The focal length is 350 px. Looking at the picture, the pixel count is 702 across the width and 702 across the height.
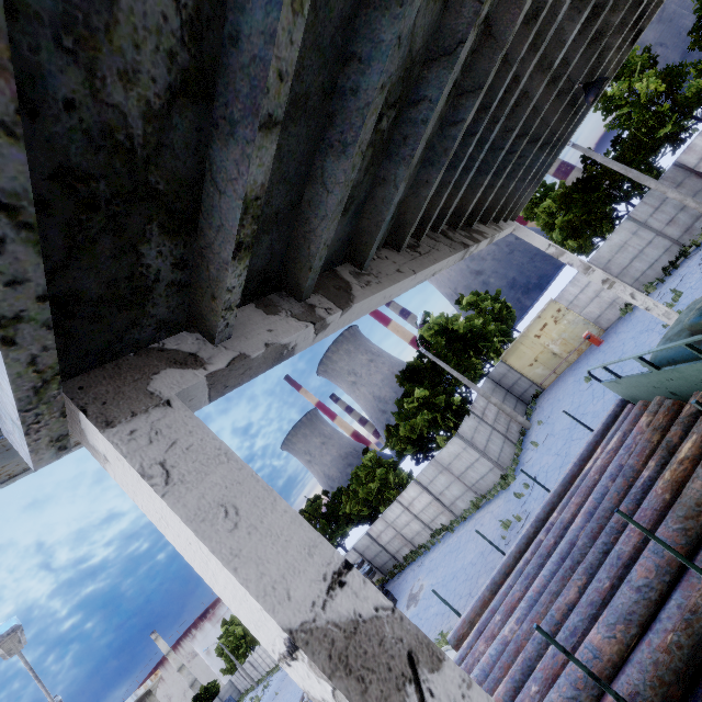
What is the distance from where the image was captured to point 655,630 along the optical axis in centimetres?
361

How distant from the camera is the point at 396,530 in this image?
90.5 ft

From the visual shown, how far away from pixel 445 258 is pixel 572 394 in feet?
63.1

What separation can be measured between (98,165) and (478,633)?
7.62 meters

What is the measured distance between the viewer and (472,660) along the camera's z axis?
5453mm

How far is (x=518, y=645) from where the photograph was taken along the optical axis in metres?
4.77

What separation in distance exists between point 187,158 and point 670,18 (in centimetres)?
9575

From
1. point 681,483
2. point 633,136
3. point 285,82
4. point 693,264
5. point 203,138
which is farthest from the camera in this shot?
point 633,136

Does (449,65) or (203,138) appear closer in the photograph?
(203,138)

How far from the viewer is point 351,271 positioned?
4.03 meters

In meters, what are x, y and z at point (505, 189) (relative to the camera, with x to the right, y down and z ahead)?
(3.89, -4.08, 8.86)

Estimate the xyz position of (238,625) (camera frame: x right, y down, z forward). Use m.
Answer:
(-20.68, 50.54, 64.56)

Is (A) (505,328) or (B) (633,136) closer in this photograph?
(B) (633,136)

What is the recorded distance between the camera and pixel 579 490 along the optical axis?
575 centimetres

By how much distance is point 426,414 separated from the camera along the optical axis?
2492 centimetres

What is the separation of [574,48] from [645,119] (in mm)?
20762

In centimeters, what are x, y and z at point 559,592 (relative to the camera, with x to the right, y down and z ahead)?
(285, 329, 478)

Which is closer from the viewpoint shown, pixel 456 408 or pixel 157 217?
pixel 157 217

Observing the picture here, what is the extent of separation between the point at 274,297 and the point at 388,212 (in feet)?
5.28

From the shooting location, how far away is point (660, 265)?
2039 cm

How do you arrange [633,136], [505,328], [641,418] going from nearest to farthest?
[641,418] → [633,136] → [505,328]

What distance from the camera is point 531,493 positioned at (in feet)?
54.6

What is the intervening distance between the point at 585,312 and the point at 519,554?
2185 centimetres
